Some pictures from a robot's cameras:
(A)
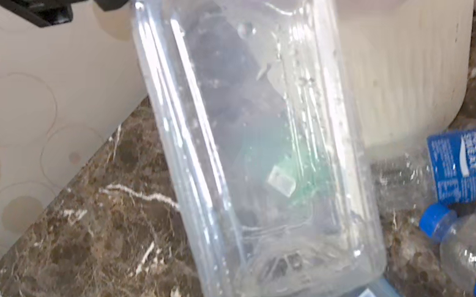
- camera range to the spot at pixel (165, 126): 11.3 centimetres
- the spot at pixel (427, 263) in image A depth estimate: 35.8 centimetres
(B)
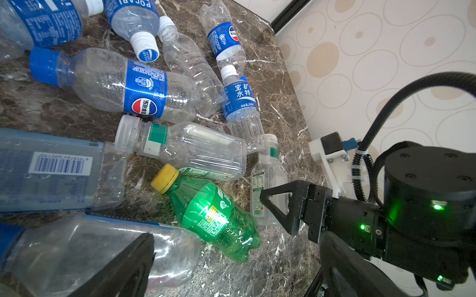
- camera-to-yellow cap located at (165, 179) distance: 18.4 centimetres
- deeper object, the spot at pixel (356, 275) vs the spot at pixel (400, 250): the spot at pixel (400, 250)
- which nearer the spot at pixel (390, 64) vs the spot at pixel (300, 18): the spot at pixel (390, 64)
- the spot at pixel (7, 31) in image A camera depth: 62.3 centimetres
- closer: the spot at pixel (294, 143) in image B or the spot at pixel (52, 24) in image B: the spot at pixel (52, 24) in image B
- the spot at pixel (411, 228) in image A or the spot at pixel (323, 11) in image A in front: the spot at pixel (323, 11) in image A
